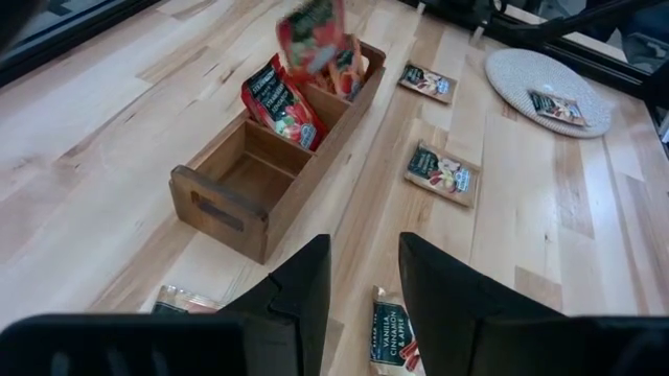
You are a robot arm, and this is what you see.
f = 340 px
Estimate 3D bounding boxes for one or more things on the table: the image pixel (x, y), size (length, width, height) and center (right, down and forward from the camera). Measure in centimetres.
- wooden box: [248, 185]; [24.6, 8.1, 6.2]; [-2.8, -5.4, 31.0] cm

